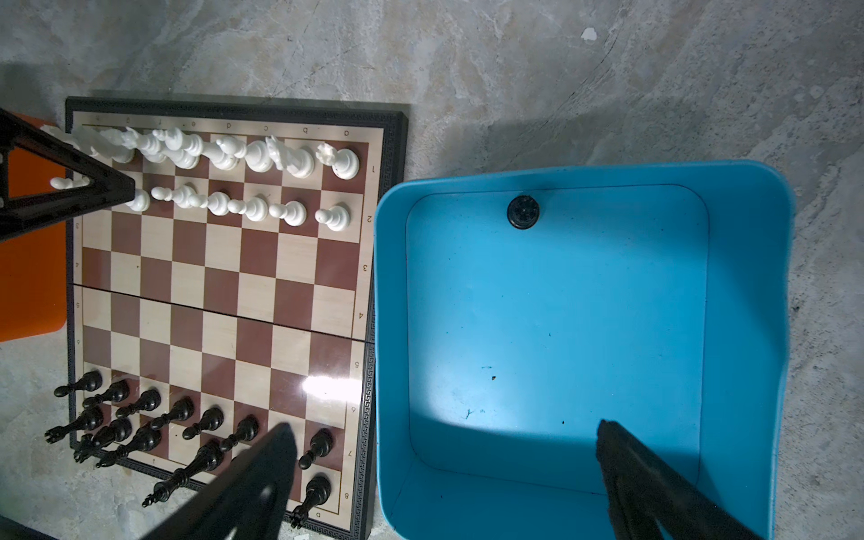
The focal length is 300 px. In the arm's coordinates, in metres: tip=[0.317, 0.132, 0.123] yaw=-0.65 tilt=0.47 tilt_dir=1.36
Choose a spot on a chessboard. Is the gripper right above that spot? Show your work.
Chessboard: pixel (220, 310)
Going straight down, the gripper lands at: (475, 336)
Offset right in the image ≈ -0.193 m
Offset up in the image ≈ 0.013 m
Image right, in the arm's axes = (cos(yaw), sin(yaw)) = (cos(-0.65), sin(-0.65)) = (0.796, -0.605)
Image up, in the arm's axes = (-sin(yaw), cos(yaw)) = (0.605, 0.796)
Move = offset right × image right + offset up × image up = -0.193 × (0.796, -0.605) + 0.013 × (0.605, 0.796) = (-0.146, 0.127) m
Goal = tip + move = (0.317, 0.132) + (-0.146, 0.127) = (0.171, 0.259) m
Length of the move = √((-0.146)² + 0.127²) = 0.194 m
Lined up (within 0.02 m)? 0.194 ≥ 0.02, so no
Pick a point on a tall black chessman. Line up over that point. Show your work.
Tall black chessman: pixel (88, 383)
Going straight down, the gripper lands at: (475, 336)
Offset right in the image ≈ -0.322 m
Offset up in the image ≈ -0.049 m
Image right, in the arm's axes = (cos(yaw), sin(yaw)) = (cos(-0.65), sin(-0.65)) = (0.796, -0.605)
Image up, in the arm's axes = (-sin(yaw), cos(yaw)) = (0.605, 0.796)
Move = offset right × image right + offset up × image up = -0.322 × (0.796, -0.605) + (-0.049) × (0.605, 0.796) = (-0.286, 0.156) m
Goal = tip + move = (0.317, 0.132) + (-0.286, 0.156) = (0.031, 0.288) m
Length of the move = √((-0.286)² + 0.156²) = 0.326 m
Lined up before moving (within 0.02 m)? 0.326 ≥ 0.02, so no
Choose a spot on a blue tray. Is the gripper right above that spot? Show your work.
Blue tray: pixel (613, 312)
Going straight down, the gripper lands at: (475, 336)
Offset right in the image ≈ 0.085 m
Offset up in the image ≈ 0.019 m
Image right, in the arm's axes = (cos(yaw), sin(yaw)) = (cos(-0.65), sin(-0.65)) = (0.796, -0.605)
Image up, in the arm's axes = (-sin(yaw), cos(yaw)) = (0.605, 0.796)
Move = offset right × image right + offset up × image up = 0.085 × (0.796, -0.605) + 0.019 × (0.605, 0.796) = (0.079, -0.036) m
Goal = tip + move = (0.317, 0.132) + (0.079, -0.036) = (0.396, 0.096) m
Length of the move = √(0.079² + (-0.036)²) = 0.087 m
Lined up (within 0.02 m)? 0.087 ≥ 0.02, so no
